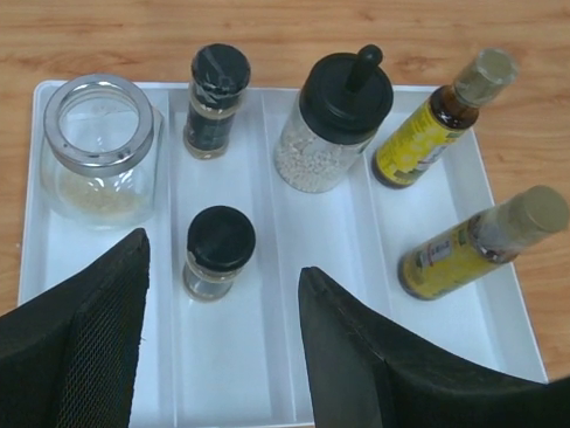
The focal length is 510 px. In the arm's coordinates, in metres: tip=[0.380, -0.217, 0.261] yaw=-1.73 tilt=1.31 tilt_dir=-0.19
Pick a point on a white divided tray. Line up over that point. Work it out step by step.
White divided tray: at (221, 368)
Where the gripper would land: (184, 375)
Gap right in the picture ≈ 0.027 m
Gap up in the picture ≈ 0.005 m
Picture right, in the arm's axes = (cos(yaw), sin(yaw)) = (cos(-1.73), sin(-1.73)) = (-0.159, -0.987)
Picture up, in the arm's axes = (-sin(yaw), cos(yaw)) = (0.987, -0.159)
Move = gap right × picture right + gap up × picture up = 0.027 × (-0.159, -0.987) + 0.005 × (0.987, -0.159) = (0.001, -0.027) m
Goal = tip + move = (0.380, -0.217) + (0.001, -0.027) = (0.381, -0.244) m
Distance to move = √(0.001² + (-0.027)²) = 0.027 m
Already lined up (within 0.02 m)? 0.027 ≥ 0.02, so no
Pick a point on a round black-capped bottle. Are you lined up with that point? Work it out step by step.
Round black-capped bottle: at (221, 66)
Where the gripper would land: (184, 375)
Gap right in the picture ≈ 0.009 m
Gap up in the picture ≈ 0.187 m
Picture right, in the arm's axes = (cos(yaw), sin(yaw)) = (cos(-1.73), sin(-1.73)) = (-0.159, -0.987)
Picture up, in the arm's axes = (-sin(yaw), cos(yaw)) = (0.987, -0.159)
Move = gap right × picture right + gap up × picture up = 0.009 × (-0.159, -0.987) + 0.187 × (0.987, -0.159) = (0.183, -0.039) m
Goal = tip + move = (0.380, -0.217) + (0.183, -0.039) = (0.563, -0.256) m
Distance to move = √(0.183² + (-0.039)²) = 0.187 m
Lined up (within 0.02 m)? 0.187 ≥ 0.02, so no
